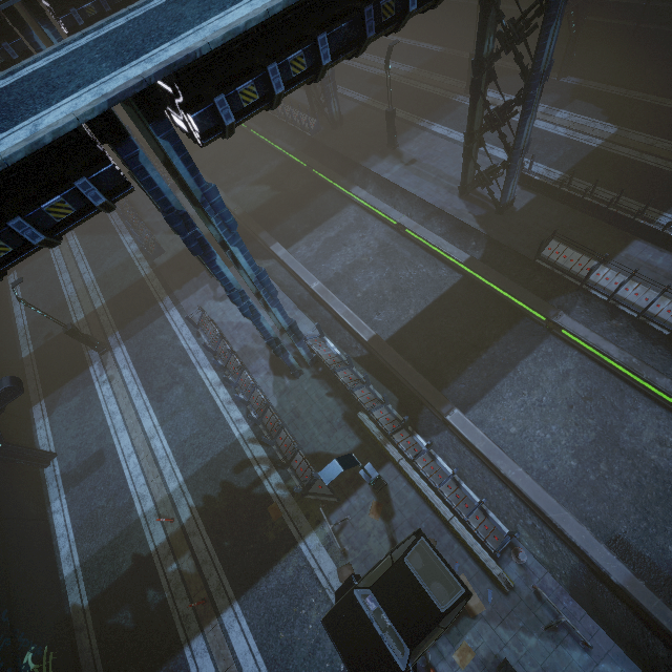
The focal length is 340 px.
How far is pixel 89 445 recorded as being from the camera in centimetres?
1652

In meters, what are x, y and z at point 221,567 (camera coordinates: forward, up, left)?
(12.62, -8.70, 4.32)

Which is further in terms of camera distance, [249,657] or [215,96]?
[249,657]

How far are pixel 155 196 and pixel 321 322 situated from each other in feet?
37.3

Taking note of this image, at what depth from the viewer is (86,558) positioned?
45.5 feet

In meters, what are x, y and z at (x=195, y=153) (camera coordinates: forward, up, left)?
(30.97, 16.79, 12.92)

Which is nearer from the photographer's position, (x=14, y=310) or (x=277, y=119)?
(x=14, y=310)

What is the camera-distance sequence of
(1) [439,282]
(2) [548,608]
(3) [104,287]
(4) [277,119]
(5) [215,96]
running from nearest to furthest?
(5) [215,96] → (2) [548,608] → (1) [439,282] → (3) [104,287] → (4) [277,119]

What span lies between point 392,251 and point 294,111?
16.5m

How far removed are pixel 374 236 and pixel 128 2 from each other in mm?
16207

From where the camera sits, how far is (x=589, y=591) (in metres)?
10.8

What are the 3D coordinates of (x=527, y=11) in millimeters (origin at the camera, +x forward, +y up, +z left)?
(11562, 11183, -6594)

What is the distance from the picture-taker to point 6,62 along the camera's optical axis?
14.5 meters

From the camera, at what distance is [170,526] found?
1374 cm

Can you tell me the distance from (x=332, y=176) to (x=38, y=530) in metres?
24.9

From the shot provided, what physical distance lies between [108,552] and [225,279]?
42.0ft

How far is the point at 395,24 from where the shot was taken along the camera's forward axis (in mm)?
8430

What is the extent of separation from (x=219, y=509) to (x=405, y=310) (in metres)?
12.6

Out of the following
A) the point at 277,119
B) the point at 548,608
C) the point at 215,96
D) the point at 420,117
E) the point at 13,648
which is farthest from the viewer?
the point at 277,119

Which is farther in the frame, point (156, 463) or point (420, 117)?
point (420, 117)

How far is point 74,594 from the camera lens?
13.3 metres

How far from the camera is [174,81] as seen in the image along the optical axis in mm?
6133

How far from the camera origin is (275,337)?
12.9m
